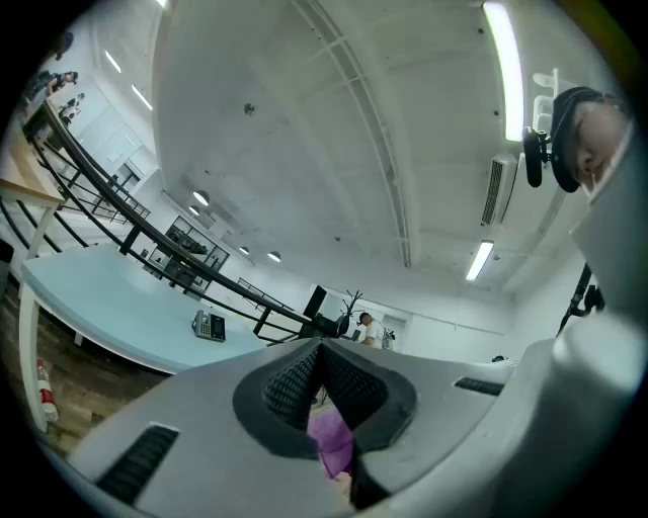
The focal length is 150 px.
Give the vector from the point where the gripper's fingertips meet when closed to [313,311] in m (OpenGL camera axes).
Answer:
(-0.419, -2.084, -5.686)

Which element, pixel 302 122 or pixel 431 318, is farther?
pixel 431 318

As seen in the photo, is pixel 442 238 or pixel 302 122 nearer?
pixel 302 122

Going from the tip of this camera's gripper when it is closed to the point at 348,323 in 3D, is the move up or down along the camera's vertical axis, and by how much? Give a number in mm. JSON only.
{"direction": "down", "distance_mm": 934}

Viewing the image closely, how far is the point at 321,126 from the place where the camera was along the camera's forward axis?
2117 mm

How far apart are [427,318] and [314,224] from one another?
3.99 m

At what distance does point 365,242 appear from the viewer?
411.2 centimetres

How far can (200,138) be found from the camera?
263.0cm

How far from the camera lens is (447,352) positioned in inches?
103.91

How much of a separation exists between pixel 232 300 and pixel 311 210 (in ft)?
18.29

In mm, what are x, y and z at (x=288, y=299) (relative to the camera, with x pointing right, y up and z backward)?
(-1343, -1625, -5539)

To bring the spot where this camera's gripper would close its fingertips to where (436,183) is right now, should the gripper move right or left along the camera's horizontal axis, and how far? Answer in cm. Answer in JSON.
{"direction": "right", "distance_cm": 180.3}

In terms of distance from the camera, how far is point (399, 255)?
13.132 feet

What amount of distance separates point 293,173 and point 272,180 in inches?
29.13

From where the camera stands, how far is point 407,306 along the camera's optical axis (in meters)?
3.53

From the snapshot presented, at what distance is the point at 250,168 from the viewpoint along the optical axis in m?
3.37

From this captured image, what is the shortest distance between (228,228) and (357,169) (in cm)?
573.7

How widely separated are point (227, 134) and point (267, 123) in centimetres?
120.8

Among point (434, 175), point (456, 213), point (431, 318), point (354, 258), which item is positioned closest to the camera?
point (434, 175)

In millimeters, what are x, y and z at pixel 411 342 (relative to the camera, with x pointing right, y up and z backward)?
(2170, -2125, -3187)

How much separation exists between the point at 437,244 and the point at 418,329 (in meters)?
2.13

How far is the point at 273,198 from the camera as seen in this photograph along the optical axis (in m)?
4.13

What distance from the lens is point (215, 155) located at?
3.12m

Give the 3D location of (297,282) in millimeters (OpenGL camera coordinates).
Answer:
(-1033, -1007, -5814)

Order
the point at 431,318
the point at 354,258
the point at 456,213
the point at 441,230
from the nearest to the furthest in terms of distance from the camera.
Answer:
the point at 456,213
the point at 441,230
the point at 431,318
the point at 354,258

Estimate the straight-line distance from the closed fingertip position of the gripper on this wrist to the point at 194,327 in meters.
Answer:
0.81

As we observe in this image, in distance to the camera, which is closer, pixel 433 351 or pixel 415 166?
pixel 415 166
